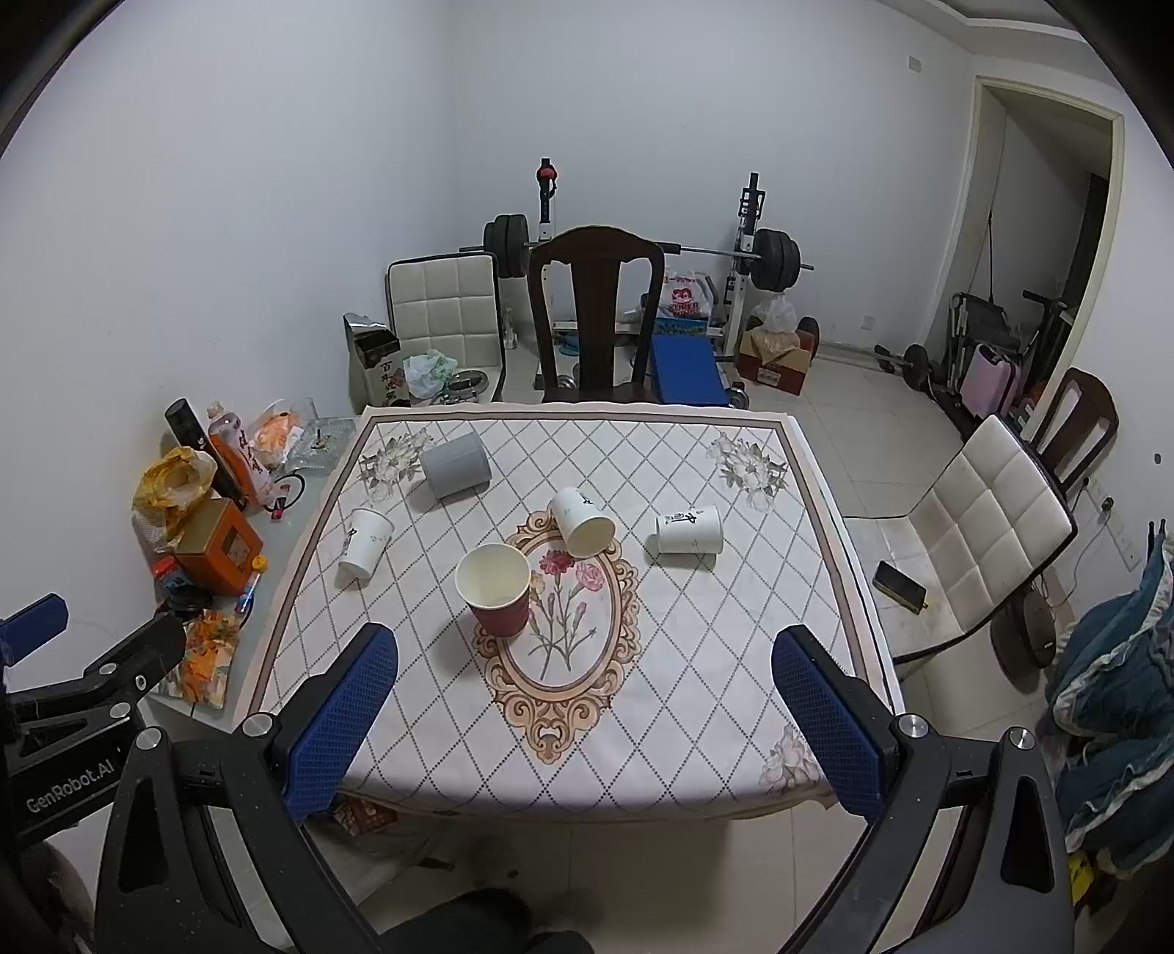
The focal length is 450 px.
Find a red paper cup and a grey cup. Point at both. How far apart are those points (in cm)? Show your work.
Red paper cup: pixel (497, 591), depth ≈ 51.4 cm
Grey cup: pixel (456, 467), depth ≈ 67.5 cm
Gap in the image plane ≈ 18.4 cm
Depth gap = 67.5 - 51.4 = 16.1 cm
Distance = √(gap in the image plane² + depth gap²) = √(18.4² + 16.1²) = 24.4 cm
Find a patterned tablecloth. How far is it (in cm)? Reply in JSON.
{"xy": [661, 698], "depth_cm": 49.8}
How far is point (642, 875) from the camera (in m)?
0.811
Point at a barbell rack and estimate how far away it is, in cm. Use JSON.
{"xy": [744, 232], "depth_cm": 181.3}
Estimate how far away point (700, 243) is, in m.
2.077
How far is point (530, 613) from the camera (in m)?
0.579
